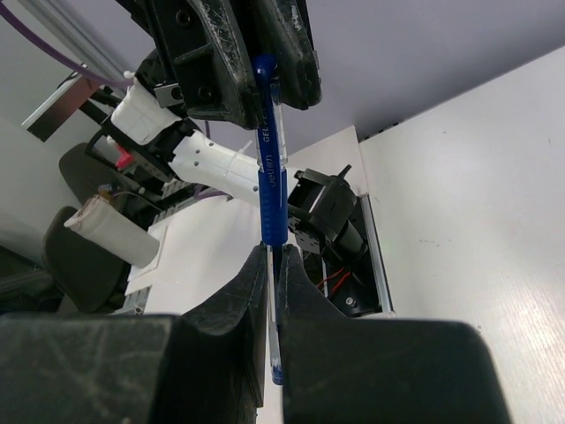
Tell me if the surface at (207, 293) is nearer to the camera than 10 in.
no

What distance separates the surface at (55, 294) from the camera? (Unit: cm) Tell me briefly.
The surface at (55, 294) sits 219.0 cm from the camera.

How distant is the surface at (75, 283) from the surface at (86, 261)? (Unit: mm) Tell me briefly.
A string stretched from the surface at (86, 261) to the surface at (75, 283) would measure 104 mm.

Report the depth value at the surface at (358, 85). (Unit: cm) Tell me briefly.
The surface at (358, 85) appears at a camera distance of 63.0 cm.

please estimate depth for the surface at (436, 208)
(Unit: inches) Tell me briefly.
Along the camera's viewing axis, the surface at (436, 208) is 18.7 in out.

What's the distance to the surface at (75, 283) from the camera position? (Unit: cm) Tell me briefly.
The distance between the lens and the surface at (75, 283) is 147.9 cm.

